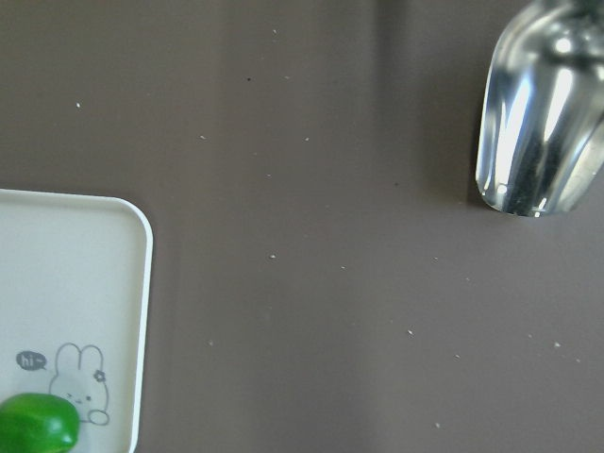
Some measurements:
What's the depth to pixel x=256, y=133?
roughly 13.7 inches
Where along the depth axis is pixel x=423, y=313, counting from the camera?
roughly 12.8 inches
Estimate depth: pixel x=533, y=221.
roughly 12.5 inches
